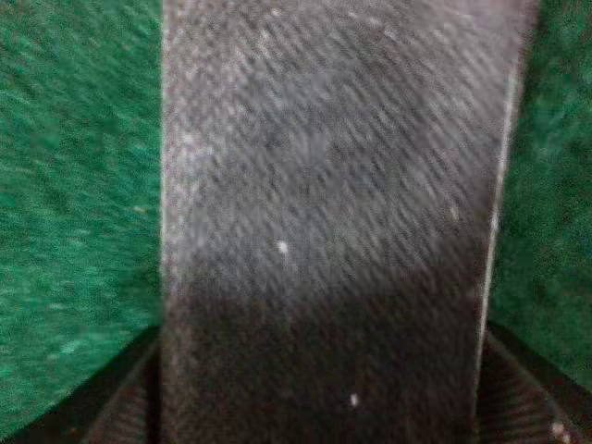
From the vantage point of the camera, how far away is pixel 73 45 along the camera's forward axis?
116 millimetres

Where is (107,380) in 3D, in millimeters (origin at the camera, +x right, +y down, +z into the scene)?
(-28, 24, 84)

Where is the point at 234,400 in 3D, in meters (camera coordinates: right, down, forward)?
(-0.010, 0.030, 0.092)

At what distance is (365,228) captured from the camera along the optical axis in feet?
0.294

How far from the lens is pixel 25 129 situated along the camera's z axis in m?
0.123

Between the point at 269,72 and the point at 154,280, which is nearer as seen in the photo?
the point at 269,72

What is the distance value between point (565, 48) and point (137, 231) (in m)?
0.097

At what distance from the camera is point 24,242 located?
5.10 inches

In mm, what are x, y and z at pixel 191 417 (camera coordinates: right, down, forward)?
(-17, 33, 93)

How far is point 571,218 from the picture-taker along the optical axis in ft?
0.400

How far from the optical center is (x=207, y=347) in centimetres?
9.2

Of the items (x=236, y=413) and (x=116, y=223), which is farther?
(x=116, y=223)

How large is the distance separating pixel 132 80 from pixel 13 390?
85 millimetres

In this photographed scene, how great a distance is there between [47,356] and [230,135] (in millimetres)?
85

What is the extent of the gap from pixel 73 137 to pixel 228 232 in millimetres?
53

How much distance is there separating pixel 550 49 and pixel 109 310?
11.1 cm

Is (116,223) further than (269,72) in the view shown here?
Yes

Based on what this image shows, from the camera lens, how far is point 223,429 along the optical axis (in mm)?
93

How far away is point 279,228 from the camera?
0.090m

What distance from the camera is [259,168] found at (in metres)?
0.089
